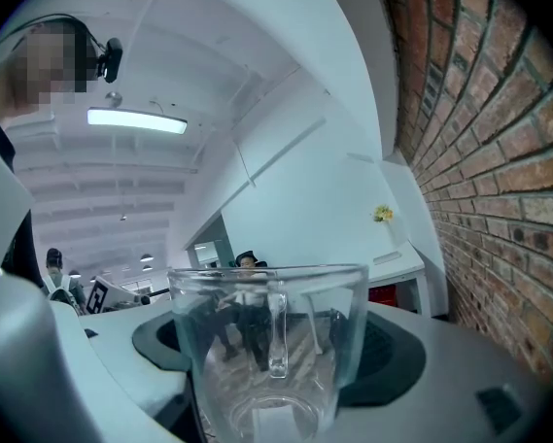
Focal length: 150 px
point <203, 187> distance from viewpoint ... 2.9 m.
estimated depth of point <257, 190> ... 2.0 m.
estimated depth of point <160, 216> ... 3.9 m.
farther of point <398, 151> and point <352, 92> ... Point <398, 151>.
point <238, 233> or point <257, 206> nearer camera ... Point <257, 206>.
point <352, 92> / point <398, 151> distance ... 0.6 m.
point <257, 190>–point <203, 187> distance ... 1.6 m.
